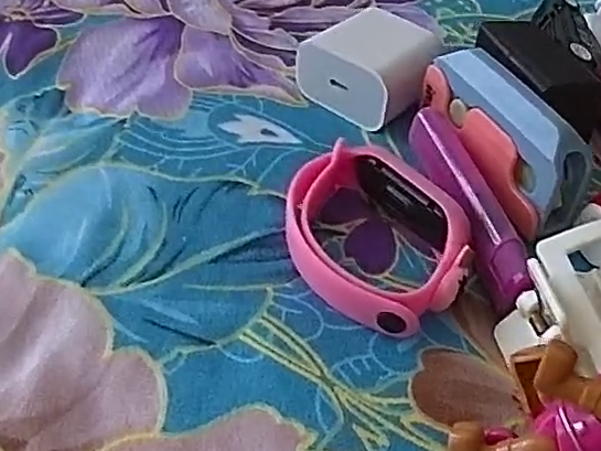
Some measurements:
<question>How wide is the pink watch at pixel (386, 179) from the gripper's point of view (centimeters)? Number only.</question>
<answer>6.1</answer>
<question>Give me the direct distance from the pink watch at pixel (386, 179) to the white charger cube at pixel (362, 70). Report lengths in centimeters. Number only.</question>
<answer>5.1</answer>
